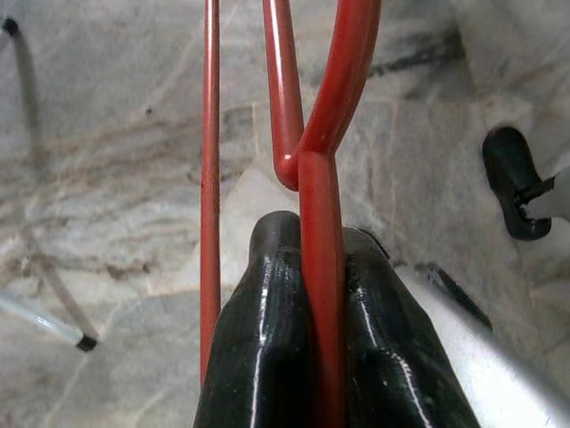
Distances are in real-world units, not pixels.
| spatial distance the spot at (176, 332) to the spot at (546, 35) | 827 millimeters |
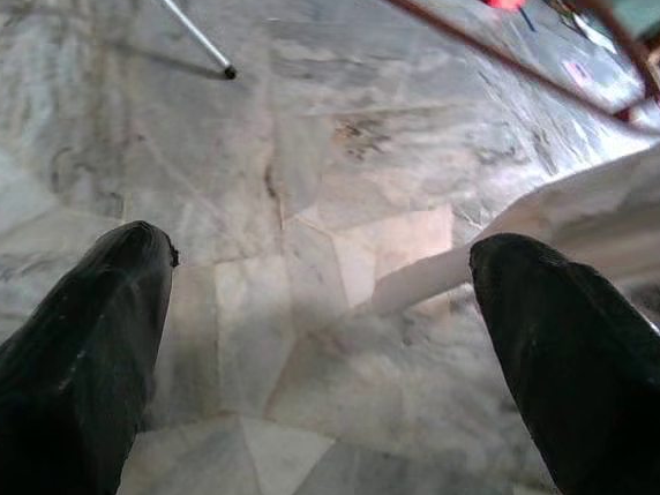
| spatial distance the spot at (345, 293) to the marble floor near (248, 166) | 345 millimeters |
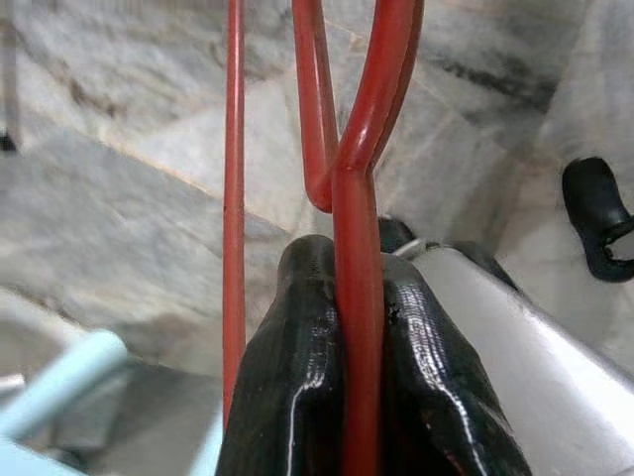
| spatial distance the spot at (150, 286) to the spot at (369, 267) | 675 millimeters |
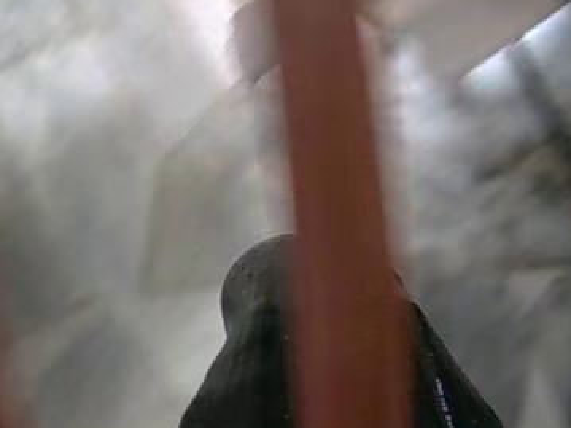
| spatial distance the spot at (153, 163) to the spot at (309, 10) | 725 millimeters |
